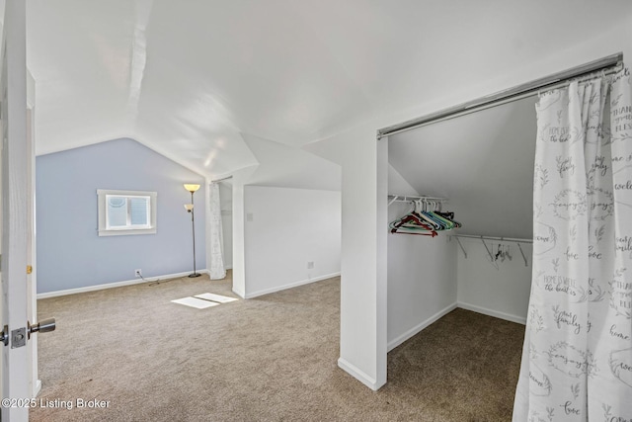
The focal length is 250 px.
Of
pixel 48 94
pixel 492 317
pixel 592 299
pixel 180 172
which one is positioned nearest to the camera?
pixel 592 299

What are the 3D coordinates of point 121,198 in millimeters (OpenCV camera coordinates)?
(-3557, -235, 4594)

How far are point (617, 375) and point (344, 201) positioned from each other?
5.30 feet

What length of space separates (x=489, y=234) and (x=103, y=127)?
554cm

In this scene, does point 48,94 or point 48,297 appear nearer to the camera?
point 48,94

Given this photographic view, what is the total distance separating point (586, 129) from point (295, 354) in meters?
2.47

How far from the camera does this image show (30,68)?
6.33 feet

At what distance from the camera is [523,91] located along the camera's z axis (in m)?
1.15

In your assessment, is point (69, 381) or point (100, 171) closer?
point (69, 381)

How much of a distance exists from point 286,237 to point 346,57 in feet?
10.7

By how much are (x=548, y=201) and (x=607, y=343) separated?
0.55 metres

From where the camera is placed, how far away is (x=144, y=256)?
15.6ft

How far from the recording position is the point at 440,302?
3.10 metres

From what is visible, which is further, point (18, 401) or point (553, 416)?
point (553, 416)

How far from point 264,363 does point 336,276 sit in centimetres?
293

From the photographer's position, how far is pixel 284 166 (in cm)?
339

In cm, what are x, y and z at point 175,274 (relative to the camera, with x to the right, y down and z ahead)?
(-284, 128, 506)

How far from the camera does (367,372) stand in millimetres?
1926

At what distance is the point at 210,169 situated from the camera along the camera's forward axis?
4.82m

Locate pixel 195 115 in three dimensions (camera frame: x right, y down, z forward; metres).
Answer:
(-1.33, -1.05, 2.75)

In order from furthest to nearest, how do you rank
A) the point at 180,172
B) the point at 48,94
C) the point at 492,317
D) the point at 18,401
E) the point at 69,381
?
the point at 180,172 → the point at 492,317 → the point at 48,94 → the point at 69,381 → the point at 18,401

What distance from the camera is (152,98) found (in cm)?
271

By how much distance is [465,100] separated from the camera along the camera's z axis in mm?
1388
